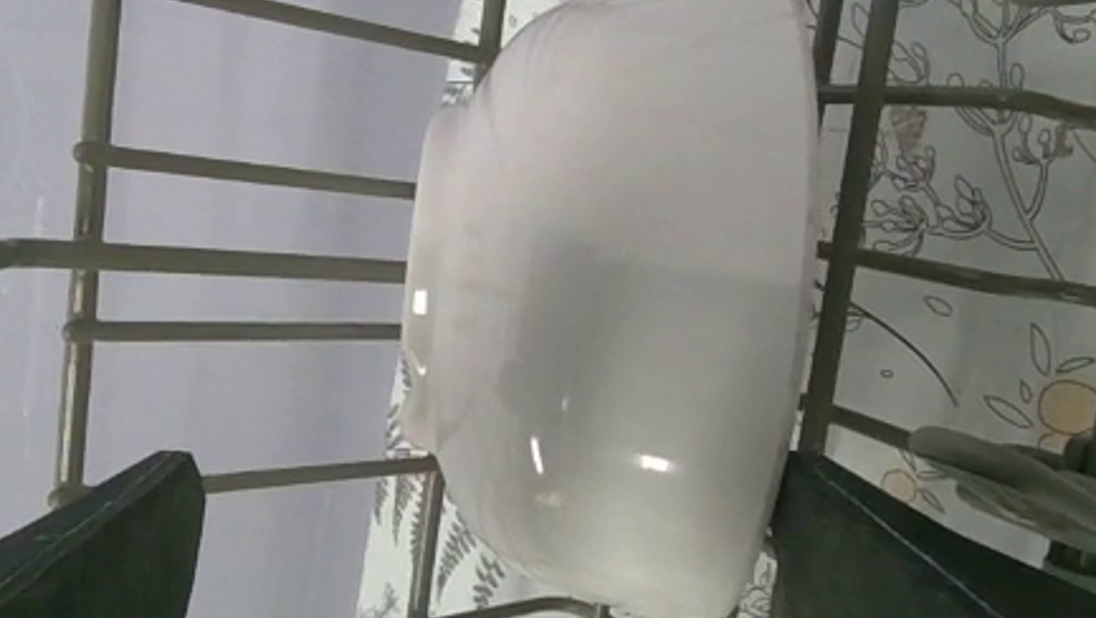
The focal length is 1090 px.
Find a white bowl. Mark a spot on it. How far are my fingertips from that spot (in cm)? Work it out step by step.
Where the fingertips would meet: at (492, 458), depth ≈ 14.9 cm
White bowl: at (611, 252), depth ≈ 14.1 cm
Ahead = object depth − fingertip depth = 14.1 − 14.9 = -0.8 cm
Right of the fingertips ≈ 1.5 cm
Down from the fingertips ≈ -2.8 cm
Straight-line distance = √(ahead² + right² + down²) = √((-0.8)² + 1.5² + (-2.8)²) = 3.3 cm
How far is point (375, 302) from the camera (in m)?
0.437
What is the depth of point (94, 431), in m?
0.386
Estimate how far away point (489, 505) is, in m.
0.154
